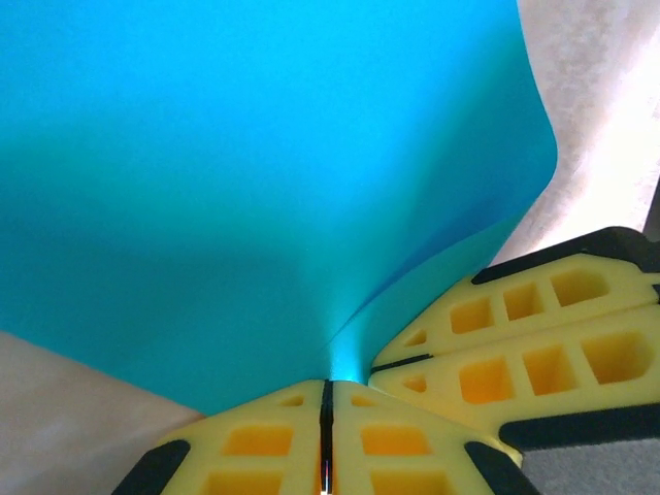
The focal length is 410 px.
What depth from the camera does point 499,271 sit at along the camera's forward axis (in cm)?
10.4

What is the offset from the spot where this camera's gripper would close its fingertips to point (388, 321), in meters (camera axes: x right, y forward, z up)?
(0.015, 0.008, 0.017)

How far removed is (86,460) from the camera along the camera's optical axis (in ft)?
0.201

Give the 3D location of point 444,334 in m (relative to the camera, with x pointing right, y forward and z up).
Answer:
(0.029, 0.097, -0.020)

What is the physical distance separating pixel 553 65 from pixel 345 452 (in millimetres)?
109

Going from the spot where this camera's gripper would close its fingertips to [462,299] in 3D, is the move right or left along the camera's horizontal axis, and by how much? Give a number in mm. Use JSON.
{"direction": "right", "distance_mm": 35}

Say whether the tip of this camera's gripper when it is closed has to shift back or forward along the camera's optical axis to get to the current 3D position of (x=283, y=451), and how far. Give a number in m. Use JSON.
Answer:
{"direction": "back", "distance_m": 0.023}

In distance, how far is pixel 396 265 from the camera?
0.310ft

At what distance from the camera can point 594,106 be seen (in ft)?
0.441

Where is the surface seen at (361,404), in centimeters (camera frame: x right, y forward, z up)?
(0.7, 7.8, -3.0)

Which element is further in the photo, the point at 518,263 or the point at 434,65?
the point at 518,263

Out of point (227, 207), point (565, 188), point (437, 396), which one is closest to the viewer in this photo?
point (227, 207)

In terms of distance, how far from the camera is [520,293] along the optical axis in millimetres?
97

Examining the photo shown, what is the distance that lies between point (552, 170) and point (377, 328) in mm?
81

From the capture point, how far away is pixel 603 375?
0.078 meters

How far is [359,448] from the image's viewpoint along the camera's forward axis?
62 mm

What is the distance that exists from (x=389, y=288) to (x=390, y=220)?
0.018 meters

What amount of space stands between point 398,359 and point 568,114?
0.093 metres

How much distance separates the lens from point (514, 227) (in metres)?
0.127

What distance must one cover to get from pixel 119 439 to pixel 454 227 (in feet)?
0.280

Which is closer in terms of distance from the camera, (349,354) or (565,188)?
(349,354)

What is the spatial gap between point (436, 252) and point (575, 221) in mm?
100

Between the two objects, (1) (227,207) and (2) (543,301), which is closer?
(1) (227,207)

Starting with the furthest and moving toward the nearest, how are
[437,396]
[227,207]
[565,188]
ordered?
[565,188]
[437,396]
[227,207]

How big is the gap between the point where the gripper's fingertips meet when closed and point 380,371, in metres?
0.015

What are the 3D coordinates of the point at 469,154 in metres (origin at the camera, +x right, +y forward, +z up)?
(0.034, 0.095, 0.023)

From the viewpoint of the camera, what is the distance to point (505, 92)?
0.312ft
